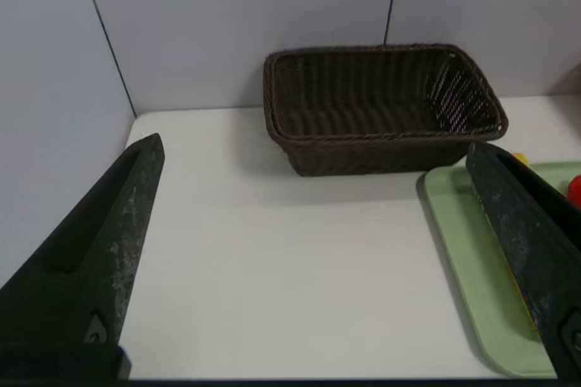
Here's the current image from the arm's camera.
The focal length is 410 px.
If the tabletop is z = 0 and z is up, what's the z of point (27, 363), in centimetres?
36.4 centimeters
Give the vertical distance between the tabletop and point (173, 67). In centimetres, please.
7.9 centimeters
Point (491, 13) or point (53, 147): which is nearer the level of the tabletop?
Point (53, 147)
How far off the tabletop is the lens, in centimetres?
42.4 centimeters
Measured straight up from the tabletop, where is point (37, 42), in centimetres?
21.1 centimeters
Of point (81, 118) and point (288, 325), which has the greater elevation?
Point (81, 118)
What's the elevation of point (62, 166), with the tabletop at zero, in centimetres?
8.5 centimeters
